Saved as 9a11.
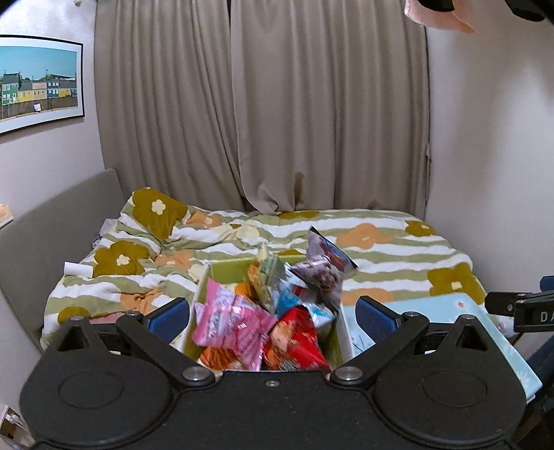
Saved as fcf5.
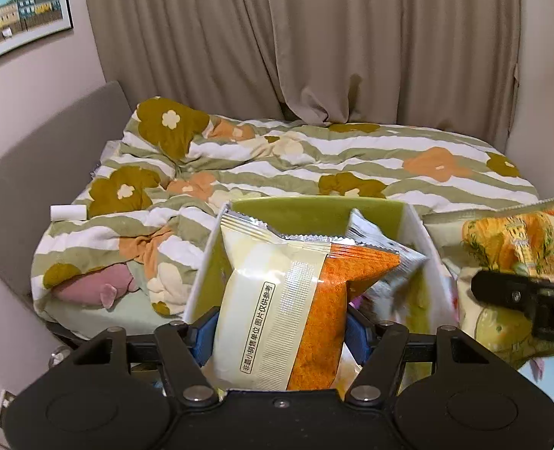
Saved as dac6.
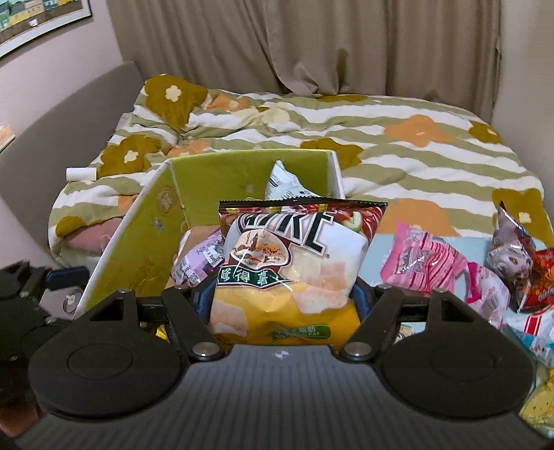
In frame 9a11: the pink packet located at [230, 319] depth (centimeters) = 31.5
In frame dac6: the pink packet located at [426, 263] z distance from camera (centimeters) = 25.6
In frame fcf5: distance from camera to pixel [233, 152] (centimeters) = 101.0
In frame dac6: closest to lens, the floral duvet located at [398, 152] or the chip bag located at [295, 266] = chip bag
